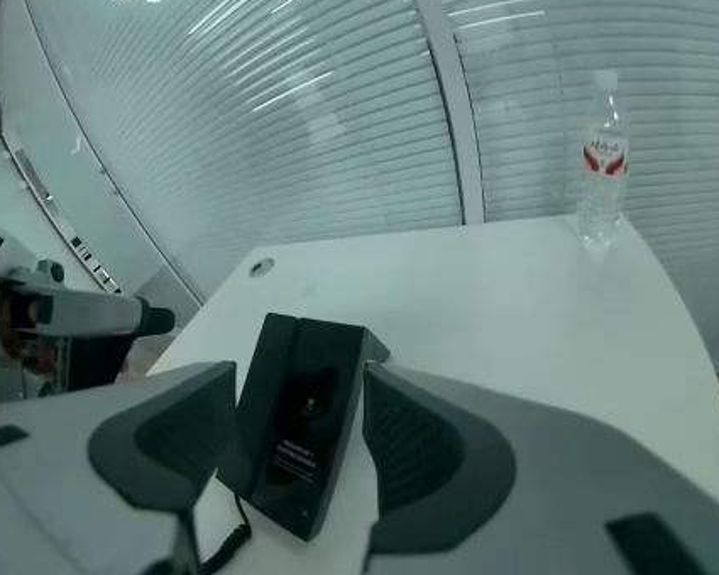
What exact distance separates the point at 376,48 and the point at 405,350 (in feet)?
1.506

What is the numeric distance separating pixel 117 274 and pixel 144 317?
5.045ft

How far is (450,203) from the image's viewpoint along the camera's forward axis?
0.490 m

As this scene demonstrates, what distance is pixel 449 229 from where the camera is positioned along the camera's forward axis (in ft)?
1.550

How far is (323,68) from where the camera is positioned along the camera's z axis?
34.3 cm

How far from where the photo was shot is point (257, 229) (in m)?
0.645

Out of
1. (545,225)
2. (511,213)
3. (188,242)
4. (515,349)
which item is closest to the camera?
(515,349)

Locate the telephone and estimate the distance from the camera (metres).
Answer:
[305, 440], 0.215 metres

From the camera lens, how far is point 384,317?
37.6 cm

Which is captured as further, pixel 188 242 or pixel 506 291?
pixel 188 242

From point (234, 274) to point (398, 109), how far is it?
51.2 centimetres

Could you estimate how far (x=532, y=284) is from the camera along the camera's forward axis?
1.091 feet

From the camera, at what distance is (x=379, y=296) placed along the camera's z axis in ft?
1.332

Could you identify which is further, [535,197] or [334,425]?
[535,197]

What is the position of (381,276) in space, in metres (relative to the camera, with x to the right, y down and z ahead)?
(0.037, -0.018, 0.437)

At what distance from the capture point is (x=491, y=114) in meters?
0.349

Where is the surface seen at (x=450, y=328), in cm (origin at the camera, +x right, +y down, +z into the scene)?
(11.7, 5.4, 33.1)

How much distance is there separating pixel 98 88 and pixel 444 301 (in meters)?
1.064
